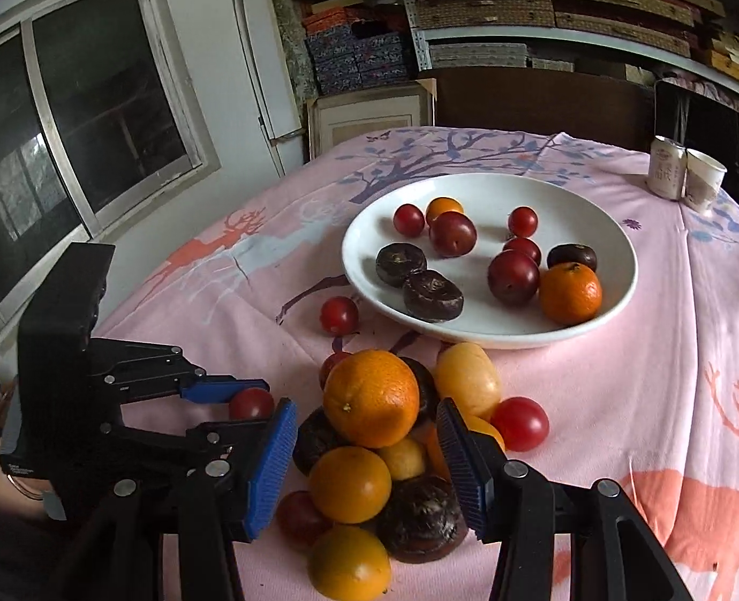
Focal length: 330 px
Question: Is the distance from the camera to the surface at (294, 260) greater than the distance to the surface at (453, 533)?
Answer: Yes

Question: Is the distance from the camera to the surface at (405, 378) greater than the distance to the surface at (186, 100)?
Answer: No

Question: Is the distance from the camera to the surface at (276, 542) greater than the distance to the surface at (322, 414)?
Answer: No

